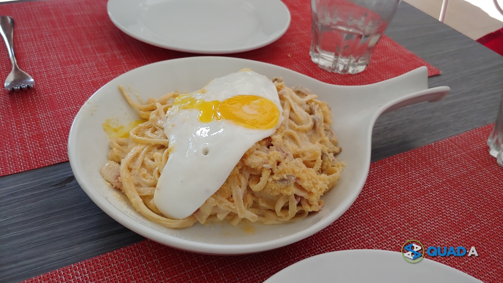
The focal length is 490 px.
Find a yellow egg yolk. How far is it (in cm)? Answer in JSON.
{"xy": [234, 111], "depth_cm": 37.5}
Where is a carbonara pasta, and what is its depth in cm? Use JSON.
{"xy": [256, 175], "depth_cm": 37.4}
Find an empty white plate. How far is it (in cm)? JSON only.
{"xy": [368, 269], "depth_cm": 31.1}
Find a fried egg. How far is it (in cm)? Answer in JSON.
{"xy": [213, 138], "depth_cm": 35.4}
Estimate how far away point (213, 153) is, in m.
0.346
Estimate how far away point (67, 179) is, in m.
0.390
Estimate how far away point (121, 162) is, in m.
0.383
